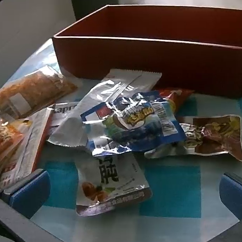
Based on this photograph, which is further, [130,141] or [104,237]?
[130,141]

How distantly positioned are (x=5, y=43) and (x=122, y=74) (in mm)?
413

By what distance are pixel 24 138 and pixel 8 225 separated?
238 millimetres

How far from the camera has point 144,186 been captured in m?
0.23

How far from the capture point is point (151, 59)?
0.33 metres

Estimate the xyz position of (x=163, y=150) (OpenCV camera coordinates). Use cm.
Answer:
(4.2, 2.9, 25.5)

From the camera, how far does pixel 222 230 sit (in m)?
0.20

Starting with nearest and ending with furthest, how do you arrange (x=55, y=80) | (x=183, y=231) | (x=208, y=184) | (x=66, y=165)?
(x=183, y=231) < (x=208, y=184) < (x=66, y=165) < (x=55, y=80)

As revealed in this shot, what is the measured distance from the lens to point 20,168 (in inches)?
10.02

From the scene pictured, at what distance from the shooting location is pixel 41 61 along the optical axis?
0.48 m

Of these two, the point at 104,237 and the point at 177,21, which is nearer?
the point at 104,237

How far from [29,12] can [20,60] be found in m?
0.15

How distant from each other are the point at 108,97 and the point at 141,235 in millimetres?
151

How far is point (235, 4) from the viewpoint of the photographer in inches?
52.31

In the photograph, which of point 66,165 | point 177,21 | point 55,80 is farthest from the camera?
point 177,21

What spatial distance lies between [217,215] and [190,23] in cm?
34.3

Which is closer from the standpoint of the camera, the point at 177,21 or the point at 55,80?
the point at 55,80

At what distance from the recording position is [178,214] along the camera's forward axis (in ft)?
0.71

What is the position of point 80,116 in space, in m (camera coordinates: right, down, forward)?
(-0.043, -0.004, 0.273)

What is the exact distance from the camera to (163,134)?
0.808ft

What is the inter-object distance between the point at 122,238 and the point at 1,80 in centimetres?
52.1

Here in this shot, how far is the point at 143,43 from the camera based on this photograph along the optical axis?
0.32 metres

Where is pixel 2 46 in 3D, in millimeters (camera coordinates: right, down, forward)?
(-294, -182, 581)
